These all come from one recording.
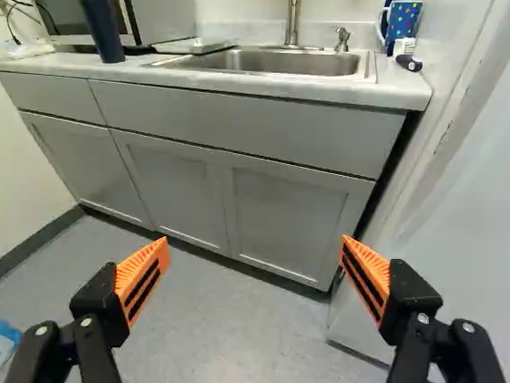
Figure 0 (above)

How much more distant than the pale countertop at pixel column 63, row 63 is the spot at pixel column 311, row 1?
Looks like 115 mm.
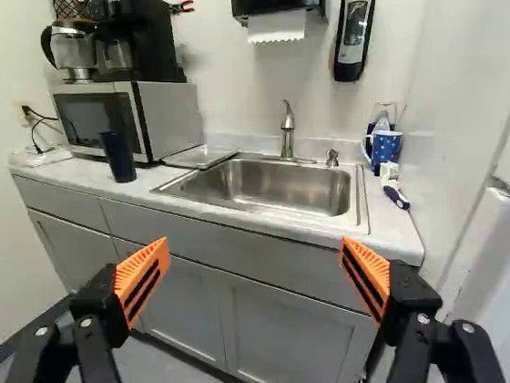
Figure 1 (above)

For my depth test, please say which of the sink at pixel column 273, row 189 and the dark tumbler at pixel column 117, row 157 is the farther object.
The sink is the farther one.
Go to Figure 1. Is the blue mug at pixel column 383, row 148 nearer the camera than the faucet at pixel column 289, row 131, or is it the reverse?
The blue mug is closest.
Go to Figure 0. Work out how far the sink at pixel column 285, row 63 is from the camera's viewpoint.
The camera is 817 mm from the sink at pixel column 285, row 63.
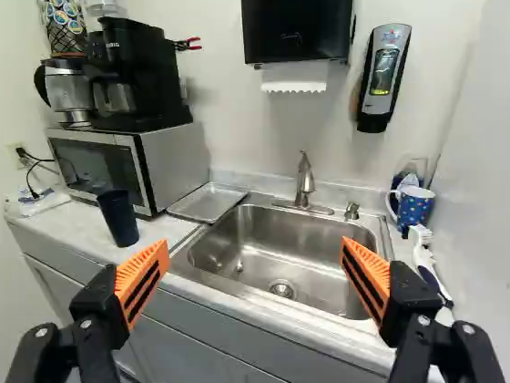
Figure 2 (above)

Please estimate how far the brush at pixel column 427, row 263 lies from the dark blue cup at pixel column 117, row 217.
That's roughly 841 mm.
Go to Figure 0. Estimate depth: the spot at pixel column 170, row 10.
Estimated at 858 mm.
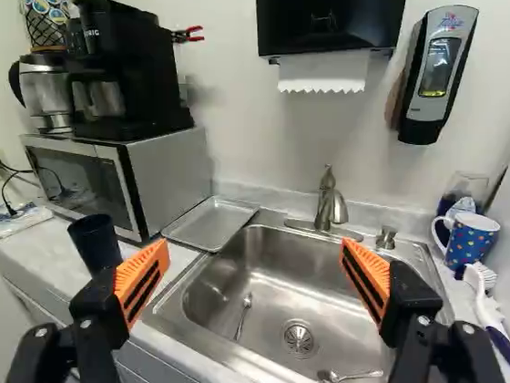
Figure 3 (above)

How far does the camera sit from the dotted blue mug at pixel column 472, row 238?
About 499 mm.
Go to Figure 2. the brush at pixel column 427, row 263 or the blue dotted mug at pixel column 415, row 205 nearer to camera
That's the brush.
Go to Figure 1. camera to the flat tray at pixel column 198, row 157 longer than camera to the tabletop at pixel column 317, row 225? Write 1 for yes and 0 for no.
1
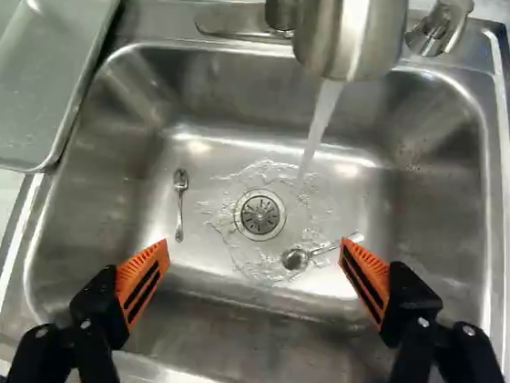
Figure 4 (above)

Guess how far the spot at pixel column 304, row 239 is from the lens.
About 456 mm from the camera.
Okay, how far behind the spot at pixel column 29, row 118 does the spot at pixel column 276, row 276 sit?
About 146 mm.
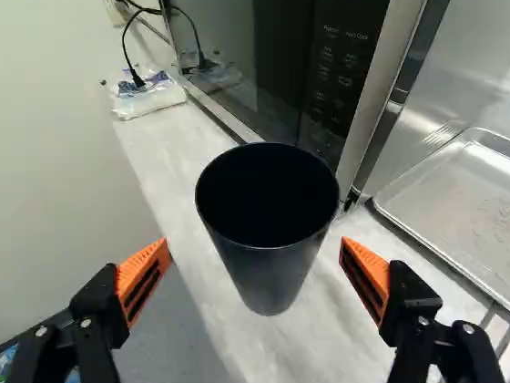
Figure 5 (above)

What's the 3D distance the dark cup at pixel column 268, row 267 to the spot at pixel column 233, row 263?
About 23 mm apart.
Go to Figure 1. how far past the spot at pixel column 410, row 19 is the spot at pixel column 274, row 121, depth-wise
The spot at pixel column 274, row 121 is 293 mm farther back.
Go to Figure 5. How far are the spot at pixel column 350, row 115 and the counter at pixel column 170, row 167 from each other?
Best guess: 328 mm.
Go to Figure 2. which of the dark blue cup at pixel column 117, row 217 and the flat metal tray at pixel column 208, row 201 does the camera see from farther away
The flat metal tray, it's more distant.
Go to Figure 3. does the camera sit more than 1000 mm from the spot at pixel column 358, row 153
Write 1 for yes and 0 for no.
0
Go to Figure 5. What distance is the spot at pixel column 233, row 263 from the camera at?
Estimated at 132 mm.
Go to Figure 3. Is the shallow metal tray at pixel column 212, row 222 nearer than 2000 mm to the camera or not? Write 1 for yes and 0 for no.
1
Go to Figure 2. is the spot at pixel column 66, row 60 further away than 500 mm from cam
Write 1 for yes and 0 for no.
1
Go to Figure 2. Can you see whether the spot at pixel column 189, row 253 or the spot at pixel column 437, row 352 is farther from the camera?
That's the spot at pixel column 189, row 253.
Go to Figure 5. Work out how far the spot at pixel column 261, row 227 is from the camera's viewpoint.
It's about 222 mm away.
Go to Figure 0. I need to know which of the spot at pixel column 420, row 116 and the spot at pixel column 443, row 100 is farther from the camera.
The spot at pixel column 420, row 116 is farther.
